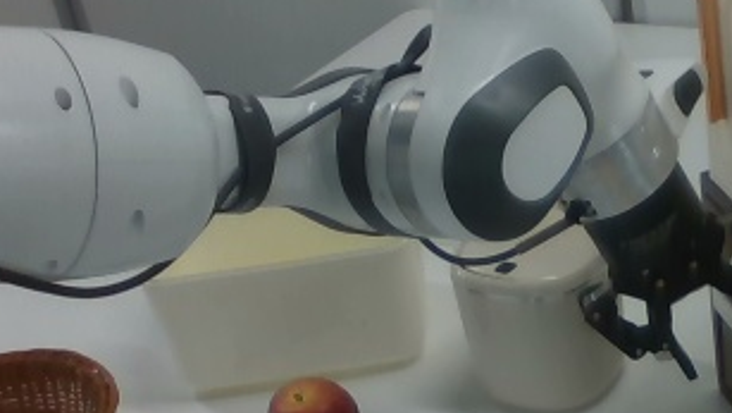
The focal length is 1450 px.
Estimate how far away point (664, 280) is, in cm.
95.7
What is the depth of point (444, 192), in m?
0.775
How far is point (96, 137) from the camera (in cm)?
59.9
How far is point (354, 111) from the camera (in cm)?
82.1
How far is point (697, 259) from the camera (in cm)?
95.5
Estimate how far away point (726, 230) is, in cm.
96.1
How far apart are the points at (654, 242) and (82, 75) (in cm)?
40.5
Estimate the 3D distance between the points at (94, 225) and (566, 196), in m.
0.346
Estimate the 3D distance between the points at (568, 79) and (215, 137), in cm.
22.5
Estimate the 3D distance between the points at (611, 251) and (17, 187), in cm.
43.0
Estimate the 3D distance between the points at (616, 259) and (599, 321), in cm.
6.0
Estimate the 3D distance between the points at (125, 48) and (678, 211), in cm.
38.9
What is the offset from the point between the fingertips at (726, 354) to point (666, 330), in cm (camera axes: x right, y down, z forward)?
-4.5, -1.7, -4.1
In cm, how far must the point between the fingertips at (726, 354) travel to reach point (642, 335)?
6.8
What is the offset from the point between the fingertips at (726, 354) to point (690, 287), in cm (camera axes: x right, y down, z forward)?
-3.0, -4.5, -5.8
